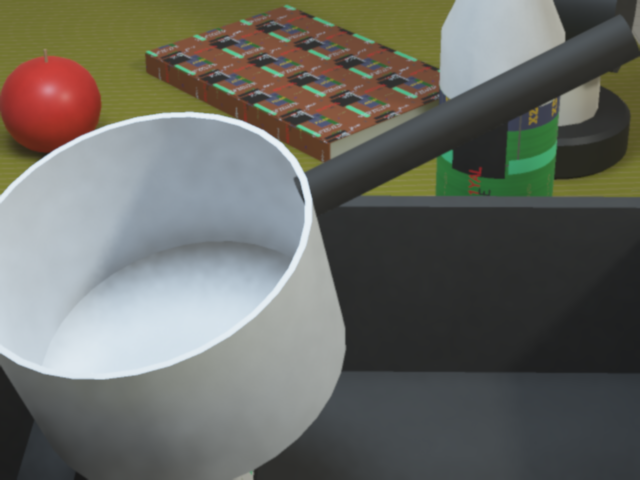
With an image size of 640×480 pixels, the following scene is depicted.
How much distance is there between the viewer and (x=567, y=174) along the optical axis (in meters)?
1.172

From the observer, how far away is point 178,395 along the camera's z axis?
2.243 ft

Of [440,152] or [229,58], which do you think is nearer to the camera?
[440,152]

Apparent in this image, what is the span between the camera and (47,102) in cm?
117.5

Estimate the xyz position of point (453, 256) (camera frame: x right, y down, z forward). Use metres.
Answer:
(0.079, 0.010, 0.911)

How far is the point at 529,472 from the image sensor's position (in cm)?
86.8

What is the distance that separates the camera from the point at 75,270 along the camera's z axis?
82.4cm

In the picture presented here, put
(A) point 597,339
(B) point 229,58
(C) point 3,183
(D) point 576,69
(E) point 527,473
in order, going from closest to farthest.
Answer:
(D) point 576,69
(E) point 527,473
(A) point 597,339
(C) point 3,183
(B) point 229,58

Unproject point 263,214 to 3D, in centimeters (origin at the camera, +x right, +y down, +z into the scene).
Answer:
(-3.0, -1.3, 81.2)

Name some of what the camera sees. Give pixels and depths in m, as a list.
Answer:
- pot (197, 260): 0.837 m

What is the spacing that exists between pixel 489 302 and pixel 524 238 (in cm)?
4.8

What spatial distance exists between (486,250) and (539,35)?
133mm

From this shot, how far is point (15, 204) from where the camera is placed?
0.773m

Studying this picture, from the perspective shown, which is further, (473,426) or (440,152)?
(473,426)

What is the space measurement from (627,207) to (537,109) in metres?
0.090

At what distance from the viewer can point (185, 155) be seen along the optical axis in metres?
0.800

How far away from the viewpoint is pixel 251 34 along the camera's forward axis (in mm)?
1379

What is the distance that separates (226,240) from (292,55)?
52.2cm
